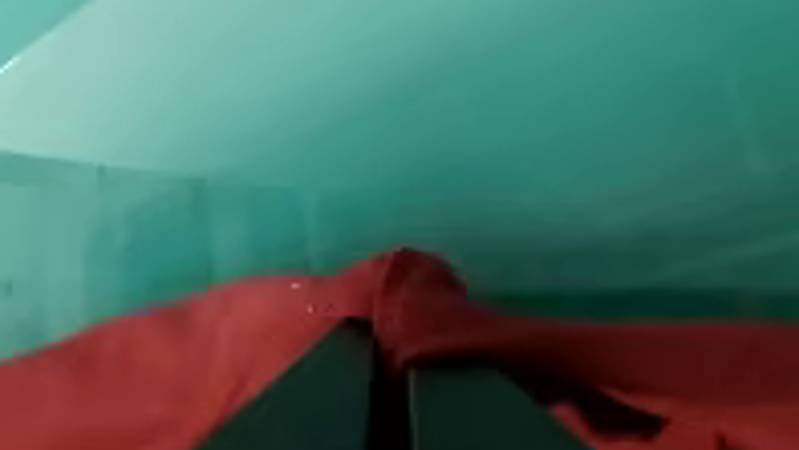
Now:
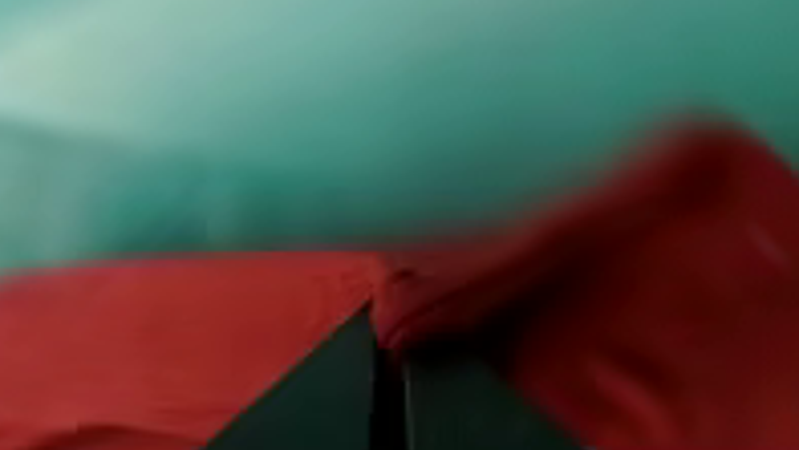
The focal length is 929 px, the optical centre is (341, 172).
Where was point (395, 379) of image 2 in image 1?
on the gripper
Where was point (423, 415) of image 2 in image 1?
on the gripper
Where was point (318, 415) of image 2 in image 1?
on the gripper
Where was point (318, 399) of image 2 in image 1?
on the gripper
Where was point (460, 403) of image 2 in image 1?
on the gripper
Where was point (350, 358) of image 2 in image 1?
on the gripper
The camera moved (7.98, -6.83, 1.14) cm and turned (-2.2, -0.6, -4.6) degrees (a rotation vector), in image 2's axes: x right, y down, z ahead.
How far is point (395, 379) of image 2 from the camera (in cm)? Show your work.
Same point in image 1: it moves with the camera, so can't triangulate
Depth ≈ 13.8 cm
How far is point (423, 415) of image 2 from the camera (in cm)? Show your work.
Same point in image 1: it moves with the camera, so can't triangulate
Depth ≈ 11.5 cm
